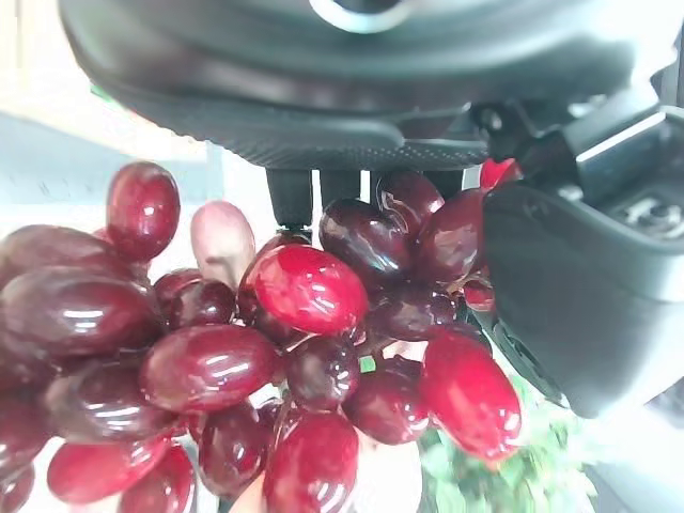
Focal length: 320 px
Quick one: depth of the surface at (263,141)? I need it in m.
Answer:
0.071m
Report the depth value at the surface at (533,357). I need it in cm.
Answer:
8.7cm
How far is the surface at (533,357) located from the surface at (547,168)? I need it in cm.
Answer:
5.1cm
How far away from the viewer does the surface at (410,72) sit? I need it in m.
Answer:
0.048m
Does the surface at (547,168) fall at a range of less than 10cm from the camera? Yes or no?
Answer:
yes
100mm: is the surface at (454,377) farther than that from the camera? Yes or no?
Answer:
no
